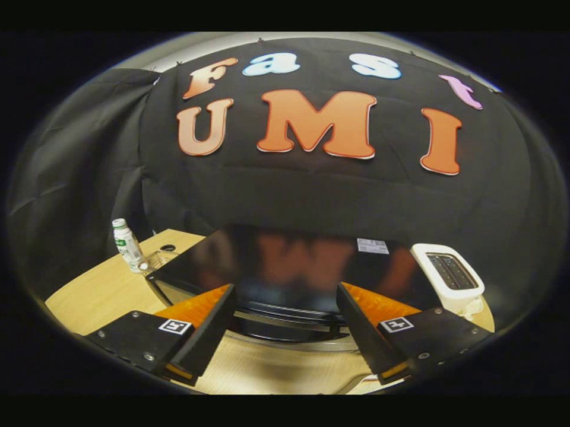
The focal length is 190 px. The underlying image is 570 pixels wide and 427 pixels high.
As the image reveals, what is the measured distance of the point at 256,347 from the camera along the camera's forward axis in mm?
258

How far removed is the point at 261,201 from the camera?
0.737m

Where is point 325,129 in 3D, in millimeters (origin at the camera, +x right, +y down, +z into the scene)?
(126, -309, 559)

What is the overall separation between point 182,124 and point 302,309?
910 millimetres

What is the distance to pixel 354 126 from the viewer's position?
1.731 feet

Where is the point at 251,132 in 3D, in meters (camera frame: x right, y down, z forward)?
(-0.120, -0.334, 0.635)

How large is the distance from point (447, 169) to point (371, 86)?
40.5 cm

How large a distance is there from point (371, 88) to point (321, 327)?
70.9cm

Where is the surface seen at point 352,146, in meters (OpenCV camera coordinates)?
(0.212, -0.244, 0.557)

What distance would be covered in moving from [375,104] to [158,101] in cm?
99.4

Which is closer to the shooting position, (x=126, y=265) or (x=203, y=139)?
(x=126, y=265)

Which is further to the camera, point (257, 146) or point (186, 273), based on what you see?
point (257, 146)

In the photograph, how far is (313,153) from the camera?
605mm

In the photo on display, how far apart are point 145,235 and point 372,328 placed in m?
1.256

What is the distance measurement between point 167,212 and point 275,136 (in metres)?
0.755

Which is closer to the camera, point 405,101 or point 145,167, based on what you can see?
point 405,101

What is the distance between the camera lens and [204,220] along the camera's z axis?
87.9 centimetres

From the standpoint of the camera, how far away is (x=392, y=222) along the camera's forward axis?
611 millimetres

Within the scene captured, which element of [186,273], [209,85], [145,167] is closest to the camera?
[186,273]

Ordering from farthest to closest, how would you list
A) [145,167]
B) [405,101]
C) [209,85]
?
[145,167] → [209,85] → [405,101]

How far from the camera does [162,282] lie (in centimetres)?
18.9

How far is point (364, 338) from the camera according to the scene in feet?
0.282

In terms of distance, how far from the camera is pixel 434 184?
0.511m
